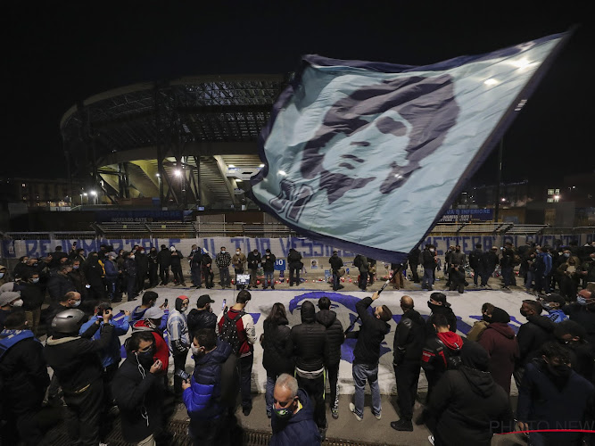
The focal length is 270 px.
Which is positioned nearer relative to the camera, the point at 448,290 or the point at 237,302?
the point at 237,302

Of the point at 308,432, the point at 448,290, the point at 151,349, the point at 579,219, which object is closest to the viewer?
the point at 308,432

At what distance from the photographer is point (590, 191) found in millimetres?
70901

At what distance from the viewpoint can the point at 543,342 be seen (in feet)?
13.1

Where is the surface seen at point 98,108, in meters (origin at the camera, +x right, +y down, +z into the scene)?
(-31.03, -17.84, 41.86)

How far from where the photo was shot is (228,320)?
14.0 ft

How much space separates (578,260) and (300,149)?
11662 mm

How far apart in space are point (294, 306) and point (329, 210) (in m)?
5.67

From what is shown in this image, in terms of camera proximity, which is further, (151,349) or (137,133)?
(137,133)

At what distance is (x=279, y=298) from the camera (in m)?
9.48

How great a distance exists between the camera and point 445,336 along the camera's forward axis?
365cm

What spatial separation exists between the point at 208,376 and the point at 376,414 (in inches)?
121

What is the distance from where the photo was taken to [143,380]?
9.86ft

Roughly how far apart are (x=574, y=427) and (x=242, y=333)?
4.10m

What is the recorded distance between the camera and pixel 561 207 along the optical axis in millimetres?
28643

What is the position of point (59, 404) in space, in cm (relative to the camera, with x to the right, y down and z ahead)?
(-414, 315, 465)

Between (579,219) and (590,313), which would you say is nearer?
(590,313)

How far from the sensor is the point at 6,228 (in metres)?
26.7

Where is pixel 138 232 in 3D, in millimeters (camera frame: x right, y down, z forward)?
(-12263, 721, 20787)

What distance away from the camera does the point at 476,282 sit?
475 inches

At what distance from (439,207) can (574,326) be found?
2.71m

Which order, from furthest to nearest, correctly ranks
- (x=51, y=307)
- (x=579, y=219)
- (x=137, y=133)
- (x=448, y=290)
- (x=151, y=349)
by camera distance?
(x=137, y=133)
(x=579, y=219)
(x=448, y=290)
(x=51, y=307)
(x=151, y=349)

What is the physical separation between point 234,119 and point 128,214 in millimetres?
22146
